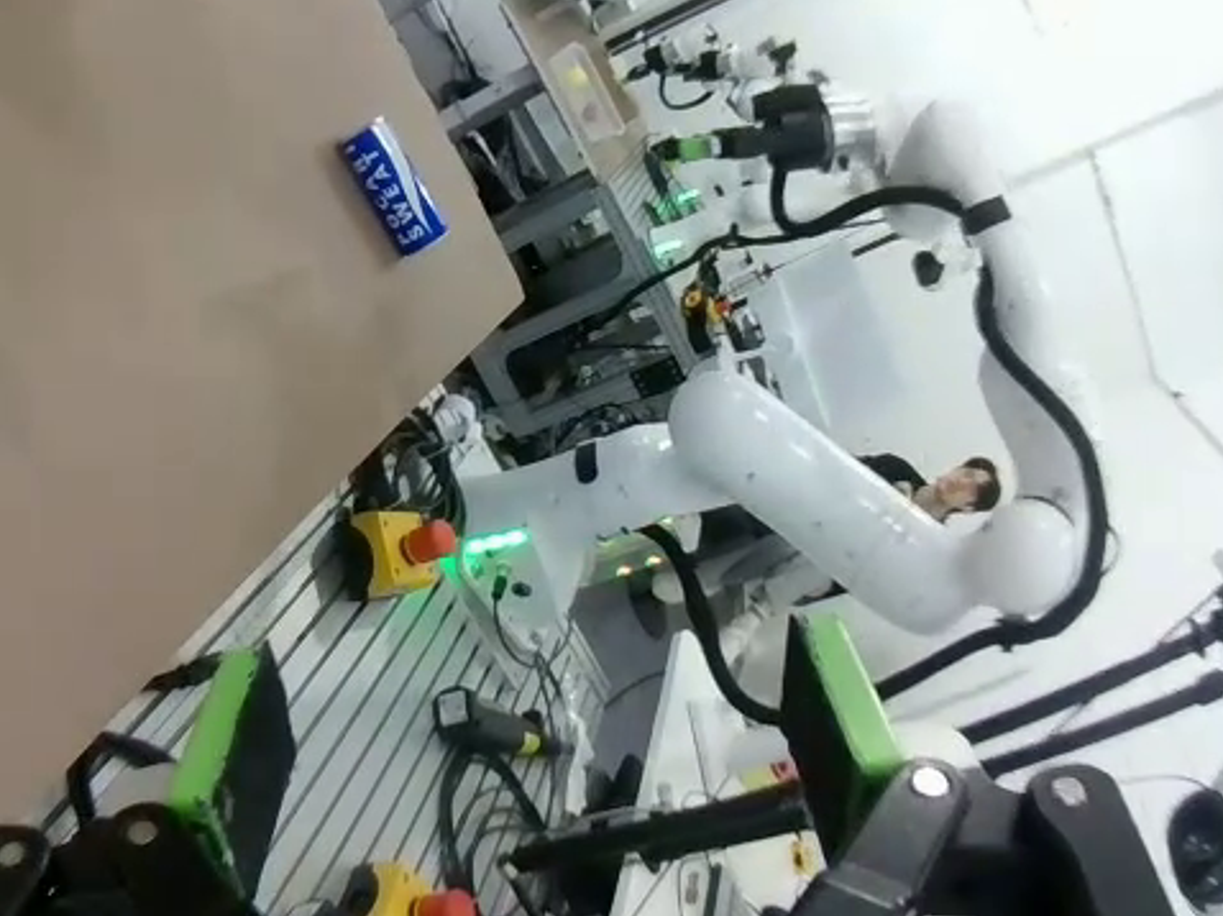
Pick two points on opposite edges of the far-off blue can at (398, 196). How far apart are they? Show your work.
Physical size ~ 13.1 cm
Edges: (359, 132), (428, 246)
Size in the image = sqrt((428 - 359)**2 + (246 - 132)**2) = 133 px
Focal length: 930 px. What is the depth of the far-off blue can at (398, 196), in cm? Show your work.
Distance = focal length * physical size / size in the image = 930 * 13.1 / 133 = 91.6 cm
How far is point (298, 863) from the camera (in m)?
0.675
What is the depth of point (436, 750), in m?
0.890
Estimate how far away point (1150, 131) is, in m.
3.542
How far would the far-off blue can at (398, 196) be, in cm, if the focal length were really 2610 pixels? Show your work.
Distance = focal length * physical size / size in the image = 2610 * 13.1 / 133 = 257.1 cm
